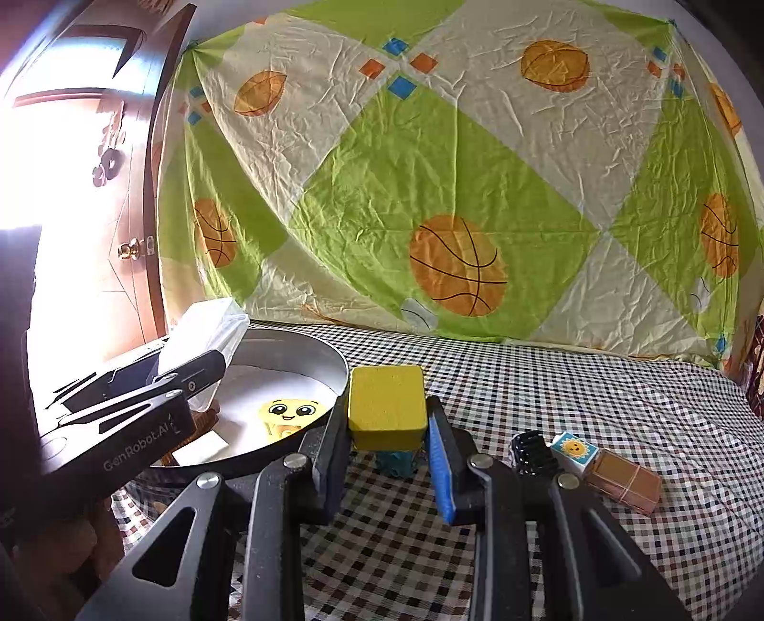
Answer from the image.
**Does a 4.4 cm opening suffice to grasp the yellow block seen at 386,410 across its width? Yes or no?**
yes

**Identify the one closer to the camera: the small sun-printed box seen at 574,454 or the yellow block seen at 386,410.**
yellow block

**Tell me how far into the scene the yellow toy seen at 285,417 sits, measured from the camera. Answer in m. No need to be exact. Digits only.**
0.23

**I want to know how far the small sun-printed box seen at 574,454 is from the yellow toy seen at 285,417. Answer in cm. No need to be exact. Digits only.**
24

